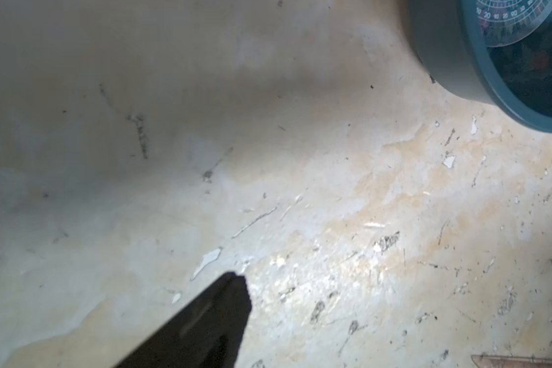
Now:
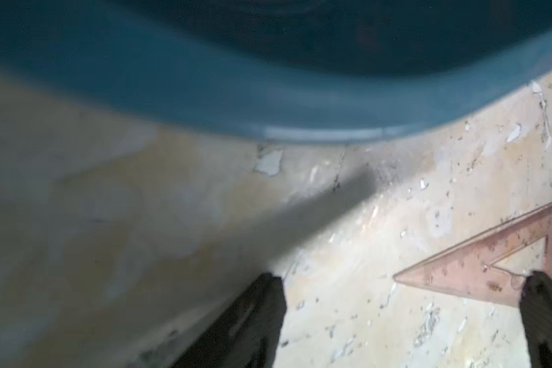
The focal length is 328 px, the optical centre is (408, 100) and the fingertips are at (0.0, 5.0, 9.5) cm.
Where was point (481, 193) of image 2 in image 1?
[550, 221]
